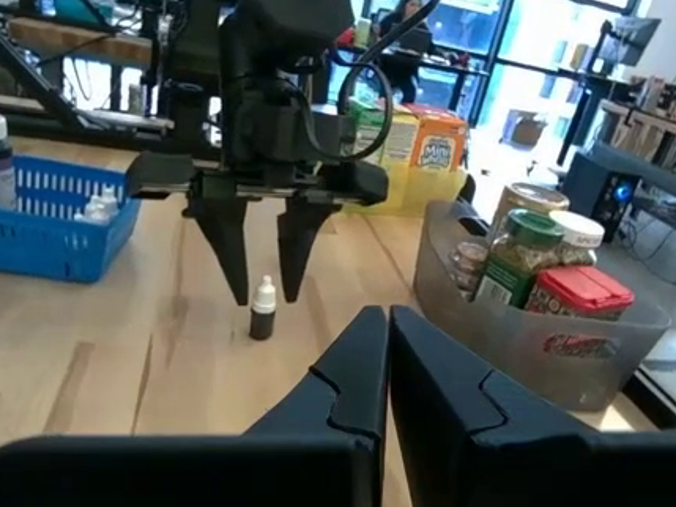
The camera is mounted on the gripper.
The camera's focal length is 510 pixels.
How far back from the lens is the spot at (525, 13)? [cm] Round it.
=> Approx. 401 cm
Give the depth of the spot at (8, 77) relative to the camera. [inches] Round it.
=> Approx. 29 in
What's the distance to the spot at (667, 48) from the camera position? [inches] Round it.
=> Approx. 144 in
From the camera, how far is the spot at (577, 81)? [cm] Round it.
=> Approx. 413 cm
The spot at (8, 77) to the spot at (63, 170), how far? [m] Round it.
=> Approx. 0.40 m
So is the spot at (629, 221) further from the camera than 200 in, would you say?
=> No
